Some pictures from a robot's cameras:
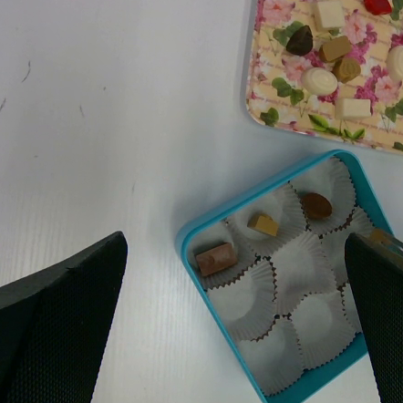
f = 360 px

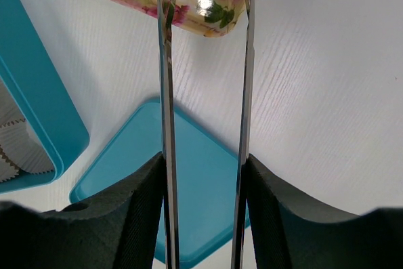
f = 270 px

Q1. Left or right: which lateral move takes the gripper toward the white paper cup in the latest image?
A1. left

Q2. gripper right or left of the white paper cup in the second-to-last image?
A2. left

